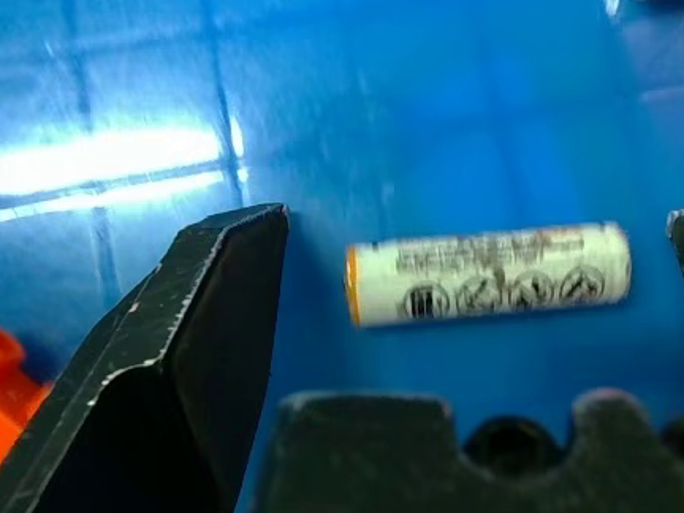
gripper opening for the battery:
1.3 centimeters
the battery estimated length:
4.4 centimeters
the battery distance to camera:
9.5 centimeters
